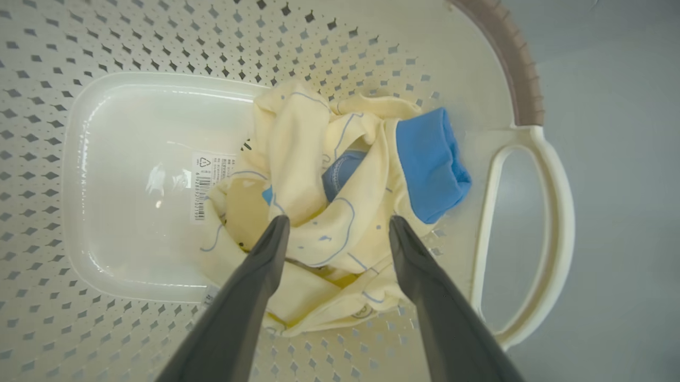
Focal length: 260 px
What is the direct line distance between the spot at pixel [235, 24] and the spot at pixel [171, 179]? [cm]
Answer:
15.1
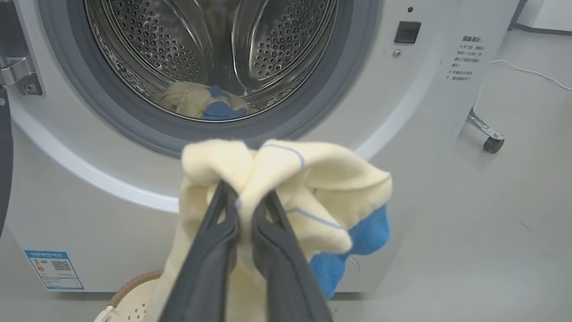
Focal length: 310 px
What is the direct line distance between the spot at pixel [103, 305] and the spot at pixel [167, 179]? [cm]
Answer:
31.1
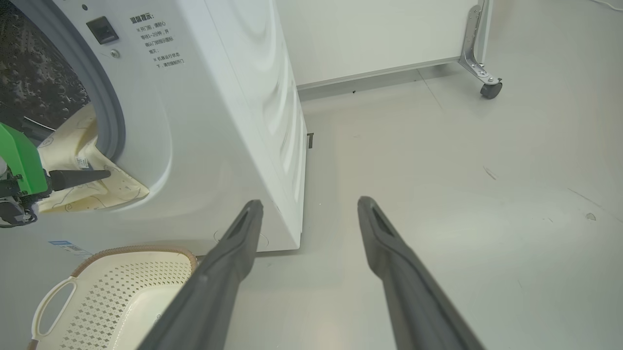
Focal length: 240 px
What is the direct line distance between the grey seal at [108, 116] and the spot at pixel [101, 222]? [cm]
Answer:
27.6
